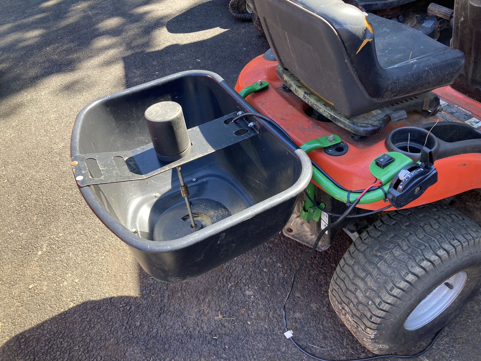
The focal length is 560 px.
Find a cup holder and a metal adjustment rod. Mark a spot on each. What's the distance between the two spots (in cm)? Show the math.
Cup holder: pixel (411, 141), depth ~ 123.1 cm
Metal adjustment rod: pixel (185, 196), depth ~ 136.7 cm
Offset in the image plane ~ 52.5 cm
Depth offset = 136.7 - 123.1 = 13.6 cm
Distance = sqrt(offset in the image plane**2 + depth offset**2) = sqrt(52.5**2 + 13.6**2) = 54.2 cm
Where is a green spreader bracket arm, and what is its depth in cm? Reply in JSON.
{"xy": [373, 170], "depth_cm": 114.9}
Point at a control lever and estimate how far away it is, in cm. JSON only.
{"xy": [413, 180], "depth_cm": 108.9}
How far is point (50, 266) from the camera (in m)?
1.661
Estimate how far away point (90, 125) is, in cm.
138.4
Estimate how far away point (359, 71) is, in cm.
115.1
